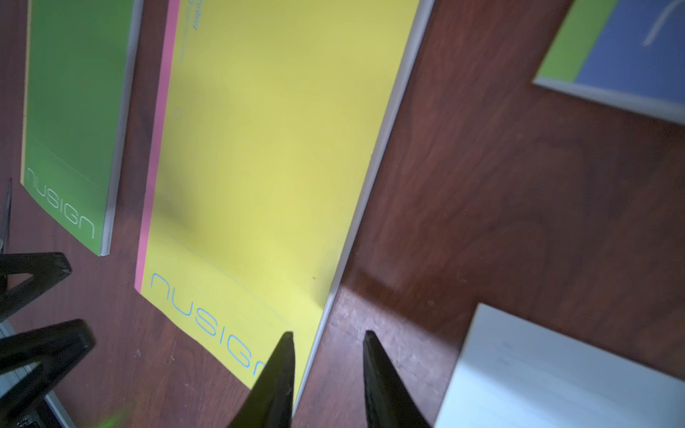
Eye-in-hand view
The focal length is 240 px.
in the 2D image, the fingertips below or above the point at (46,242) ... below
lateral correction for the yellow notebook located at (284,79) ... left
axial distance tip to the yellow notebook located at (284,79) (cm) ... 7
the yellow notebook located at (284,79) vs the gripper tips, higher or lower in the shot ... higher
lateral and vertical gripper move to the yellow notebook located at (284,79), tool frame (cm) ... left: 3, up: 9
